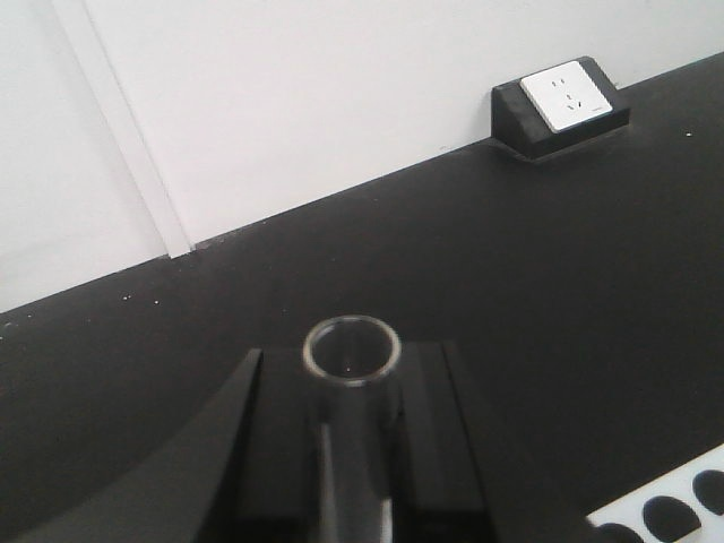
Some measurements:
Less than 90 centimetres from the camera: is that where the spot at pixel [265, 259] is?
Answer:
yes
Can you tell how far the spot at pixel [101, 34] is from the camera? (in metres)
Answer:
0.528 metres
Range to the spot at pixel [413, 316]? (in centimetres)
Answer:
51.2 centimetres
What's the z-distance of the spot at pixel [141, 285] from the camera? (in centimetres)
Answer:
62.0 centimetres
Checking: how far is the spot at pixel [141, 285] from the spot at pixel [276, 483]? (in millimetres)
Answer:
584 millimetres
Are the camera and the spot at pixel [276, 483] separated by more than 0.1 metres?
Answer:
no
